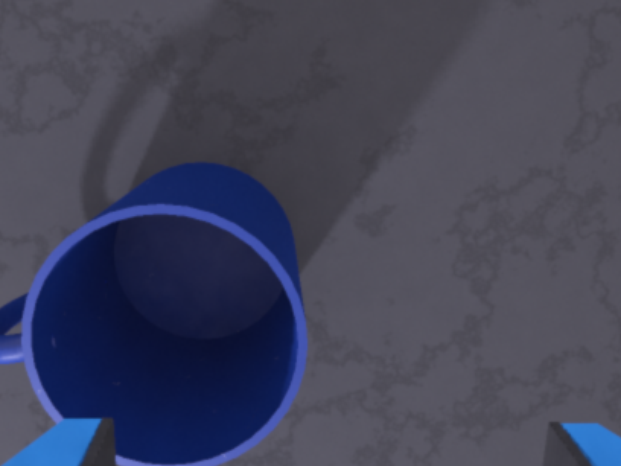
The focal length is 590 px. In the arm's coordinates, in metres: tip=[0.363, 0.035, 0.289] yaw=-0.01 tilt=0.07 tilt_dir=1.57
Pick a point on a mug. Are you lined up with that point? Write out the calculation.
Mug: at (166, 320)
Where the gripper would land: (291, 211)
Gap right in the image ~ -0.062 m
Gap up in the image ~ -0.056 m
Image right, in the arm's axes = (cos(yaw), sin(yaw)) = (cos(-0.01), sin(-0.01)) = (1.000, -0.010)
Image up, in the arm's axes = (-sin(yaw), cos(yaw)) = (0.010, 1.000)
Move = gap right * image right + gap up * image up = -0.062 * (1.000, -0.010) + (-0.056) * (0.010, 1.000) = (-0.063, -0.055) m
New position = tip + move = (0.363, 0.035) + (-0.063, -0.055) = (0.300, -0.020) m
Distance to move = sqrt((-0.063)**2 + (-0.055)**2) = 0.084 m
Lined up (within 0.02 m)? 0.084 >= 0.02, so no
